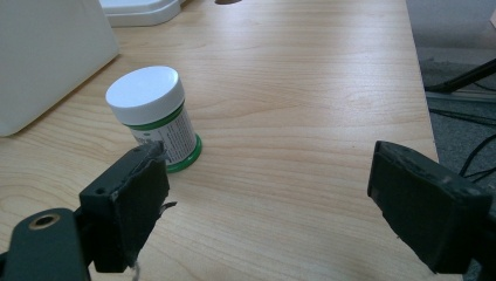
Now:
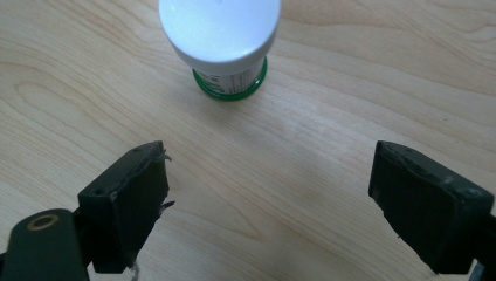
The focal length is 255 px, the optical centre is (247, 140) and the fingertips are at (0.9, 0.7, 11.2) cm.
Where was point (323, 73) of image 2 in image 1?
[245, 140]
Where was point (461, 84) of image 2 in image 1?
[354, 124]
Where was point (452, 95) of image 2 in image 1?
[350, 131]
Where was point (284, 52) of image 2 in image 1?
[214, 135]
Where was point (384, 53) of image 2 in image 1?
[288, 120]
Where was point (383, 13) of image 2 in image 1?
[281, 102]
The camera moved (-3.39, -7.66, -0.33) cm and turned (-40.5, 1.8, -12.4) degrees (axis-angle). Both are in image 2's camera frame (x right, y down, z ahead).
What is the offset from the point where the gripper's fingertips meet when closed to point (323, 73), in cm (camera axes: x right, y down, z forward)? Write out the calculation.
In image 1: (245, 140)
Lens distortion: small
With the camera's turn undone = (245, 140) rotated by (40.5, -1.8, 12.4) degrees = (259, -78)
Parallax in y = -78 - 73 = -151 px
Pixels from centre = -78 - 140 = -218 px
Depth = (focal length * move down - pixels from centre * move ahead) / parallax = (255 * (-7.66) - (-218) * (-0.33)) / (-151) = (-1953.3 - 71.94) / (-151) = -2025.24 / (-151) = 13.4 cm
Right of the camera = (x - centre x) * depth / focal length = (323 - 247) * 13.4 / 255 = 4.0 cm
Down from the camera = (y - centre y) * depth / focal length = (73 - 140) * 13.4 / 255 = -3.5 cm
From the fingertips = (right, down, depth) - fingertips = (4.0, -3.5, 13.4) - (0.9, 0.7, 11.2) = (3.1, -4.2, 2.2) cm
If I closed now, would that point be between the fingertips? no
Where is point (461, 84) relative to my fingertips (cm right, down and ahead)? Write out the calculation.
In image 1: (354, 124)
Lens distortion: small
With the camera's turn undone = (354, 124) rotated by (40.5, -1.8, 12.4) degrees = (403, -66)
Parallax in y = -66 - 84 = -150 px
Pixels from centre = -66 - 140 = -206 px
Depth = (focal length * move down - pixels from centre * move ahead) / parallax = (255 * (-7.66) - (-206) * (-0.33)) / (-150) = (-1953.3 - 67.98) / (-150) = -2021.28 / (-150) = 13.5 cm
Right of the camera = (x - centre x) * depth / focal length = (461 - 247) * 13.5 / 255 = 11.3 cm
Down from the camera = (y - centre y) * depth / focal length = (84 - 140) * 13.5 / 255 = -3.0 cm
From the fingertips = (right, down, depth) - fingertips = (11.3, -3.0, 13.5) - (0.9, 0.7, 11.2) = (10.4, -3.7, 2.3) cm
If I closed now, would that point be between the fingertips? no
